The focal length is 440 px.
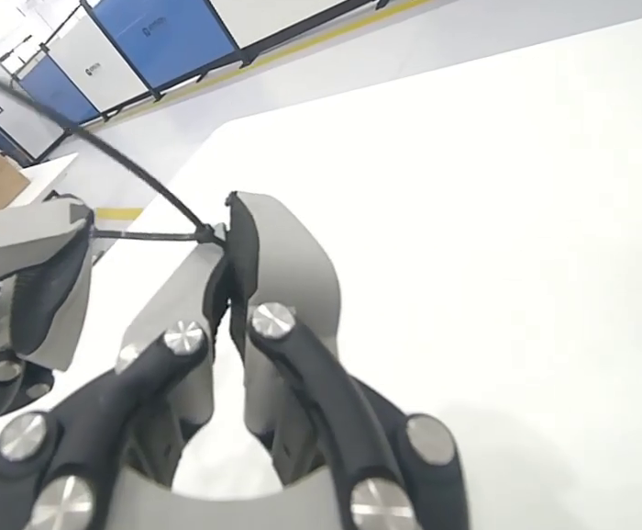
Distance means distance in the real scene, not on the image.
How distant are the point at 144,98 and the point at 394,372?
4240mm

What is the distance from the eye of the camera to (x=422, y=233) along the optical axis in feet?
1.034

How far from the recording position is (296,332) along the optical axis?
8.6 centimetres

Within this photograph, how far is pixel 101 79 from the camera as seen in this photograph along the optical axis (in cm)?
361.7

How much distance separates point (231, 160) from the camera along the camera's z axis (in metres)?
0.550

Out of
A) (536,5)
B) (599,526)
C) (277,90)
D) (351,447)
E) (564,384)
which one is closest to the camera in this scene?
(351,447)

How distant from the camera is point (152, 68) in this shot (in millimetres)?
3319

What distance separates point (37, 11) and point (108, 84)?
211.1 centimetres

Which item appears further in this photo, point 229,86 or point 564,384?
point 229,86

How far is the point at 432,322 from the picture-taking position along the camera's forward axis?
0.883 ft

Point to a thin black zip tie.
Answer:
(124, 163)

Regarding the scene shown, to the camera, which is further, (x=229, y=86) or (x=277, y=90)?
(x=229, y=86)

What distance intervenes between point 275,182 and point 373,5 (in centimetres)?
247.0

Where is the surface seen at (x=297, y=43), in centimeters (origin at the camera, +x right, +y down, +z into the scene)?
(-14.9, -148.0, 264.5)

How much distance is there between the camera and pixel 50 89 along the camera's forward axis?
13.002 feet

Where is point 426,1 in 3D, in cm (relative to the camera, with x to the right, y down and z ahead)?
(52.0, -134.0, 211.6)

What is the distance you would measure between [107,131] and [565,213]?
14.274 ft

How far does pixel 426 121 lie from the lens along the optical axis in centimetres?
39.6
